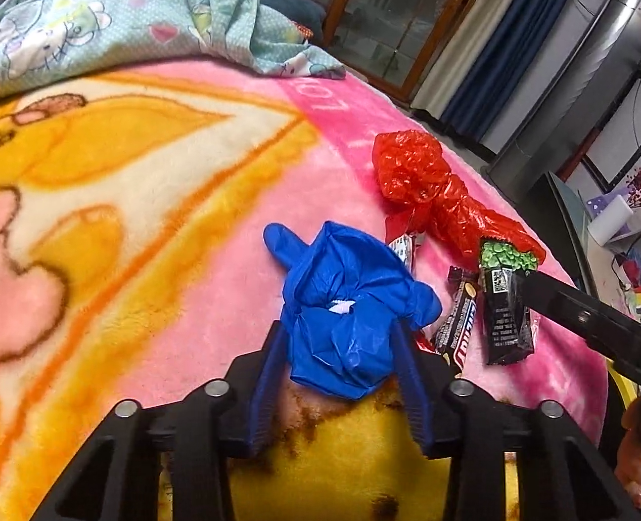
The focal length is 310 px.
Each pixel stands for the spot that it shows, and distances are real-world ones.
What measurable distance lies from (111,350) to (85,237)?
0.207ft

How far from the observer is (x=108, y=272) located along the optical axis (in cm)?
12.0

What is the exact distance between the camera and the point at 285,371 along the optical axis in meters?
0.124

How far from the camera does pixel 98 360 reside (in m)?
0.097

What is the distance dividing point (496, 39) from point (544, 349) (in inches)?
76.71

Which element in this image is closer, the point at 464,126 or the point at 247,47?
the point at 247,47

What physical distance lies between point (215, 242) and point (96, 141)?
127mm

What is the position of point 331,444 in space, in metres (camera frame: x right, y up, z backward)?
(0.004, -0.075, -0.111)

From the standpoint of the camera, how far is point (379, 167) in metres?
0.202

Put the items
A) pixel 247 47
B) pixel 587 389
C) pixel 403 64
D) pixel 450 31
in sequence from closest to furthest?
1. pixel 587 389
2. pixel 247 47
3. pixel 450 31
4. pixel 403 64

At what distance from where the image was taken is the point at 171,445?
0.211 ft

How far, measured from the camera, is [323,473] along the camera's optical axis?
10.2cm

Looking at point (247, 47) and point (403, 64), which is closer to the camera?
point (247, 47)

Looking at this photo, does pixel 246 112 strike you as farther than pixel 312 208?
Yes

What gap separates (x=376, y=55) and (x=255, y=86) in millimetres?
2274

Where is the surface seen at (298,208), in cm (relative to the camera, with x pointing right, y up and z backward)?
(-1.3, 3.1, -18.6)

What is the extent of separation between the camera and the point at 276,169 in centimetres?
20.2

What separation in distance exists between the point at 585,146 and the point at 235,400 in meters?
2.164

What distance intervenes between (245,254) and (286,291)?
0.038 meters

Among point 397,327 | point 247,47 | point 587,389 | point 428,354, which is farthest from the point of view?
point 247,47

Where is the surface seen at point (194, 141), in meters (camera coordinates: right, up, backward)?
(-0.088, 0.082, -0.193)

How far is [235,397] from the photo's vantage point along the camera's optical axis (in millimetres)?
76

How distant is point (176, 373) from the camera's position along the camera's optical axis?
10.8 centimetres
